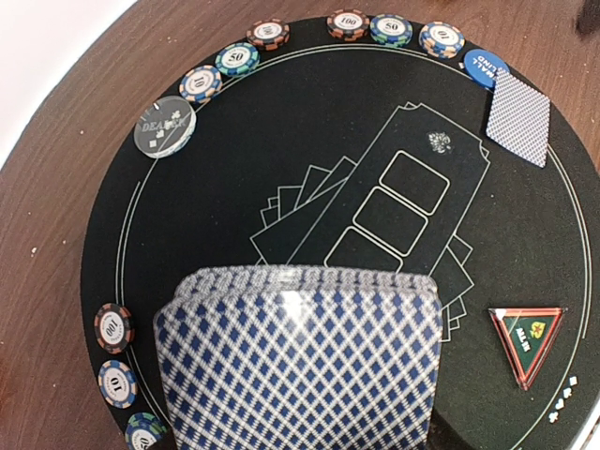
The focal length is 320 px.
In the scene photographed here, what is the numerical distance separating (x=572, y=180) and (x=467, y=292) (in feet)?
0.486

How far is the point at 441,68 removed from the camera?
24.0 centimetres

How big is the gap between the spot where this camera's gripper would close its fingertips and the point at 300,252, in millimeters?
131

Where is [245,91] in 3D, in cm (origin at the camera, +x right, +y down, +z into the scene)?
(-5.5, -12.5, 25.3)

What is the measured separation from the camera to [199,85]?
249 millimetres

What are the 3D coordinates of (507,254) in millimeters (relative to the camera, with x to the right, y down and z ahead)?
(147, 15, 201)

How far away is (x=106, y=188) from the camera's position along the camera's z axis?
248 mm

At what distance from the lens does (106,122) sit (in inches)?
10.64

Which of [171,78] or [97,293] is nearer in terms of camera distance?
[97,293]

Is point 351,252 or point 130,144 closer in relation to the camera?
point 351,252

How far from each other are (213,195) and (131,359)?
148mm

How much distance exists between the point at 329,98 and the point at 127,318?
0.777 ft

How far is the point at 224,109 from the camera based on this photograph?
251 mm

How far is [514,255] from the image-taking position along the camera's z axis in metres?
0.200

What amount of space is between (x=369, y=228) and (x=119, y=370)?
220 millimetres

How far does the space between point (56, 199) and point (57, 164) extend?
0.044m

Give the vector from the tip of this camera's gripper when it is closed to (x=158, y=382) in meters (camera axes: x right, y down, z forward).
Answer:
(-0.116, 0.060, 0.113)

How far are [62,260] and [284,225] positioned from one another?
22.4 cm

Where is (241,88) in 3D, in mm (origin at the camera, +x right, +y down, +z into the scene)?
(-59, -128, 254)

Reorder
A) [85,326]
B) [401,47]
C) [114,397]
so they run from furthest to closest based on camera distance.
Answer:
[401,47] > [85,326] > [114,397]

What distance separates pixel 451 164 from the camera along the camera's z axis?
22.0 cm

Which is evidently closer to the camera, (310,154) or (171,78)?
(310,154)

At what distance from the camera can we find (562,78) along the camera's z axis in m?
0.231

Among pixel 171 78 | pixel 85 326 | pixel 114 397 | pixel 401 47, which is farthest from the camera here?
pixel 171 78

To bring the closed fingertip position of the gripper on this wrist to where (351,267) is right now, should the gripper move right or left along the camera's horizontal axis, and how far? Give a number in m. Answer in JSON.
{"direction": "right", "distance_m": 0.028}

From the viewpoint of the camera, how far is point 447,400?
7.24 inches

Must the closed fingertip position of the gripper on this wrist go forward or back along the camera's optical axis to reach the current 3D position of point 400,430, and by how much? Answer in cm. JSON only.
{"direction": "back", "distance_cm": 3.4}
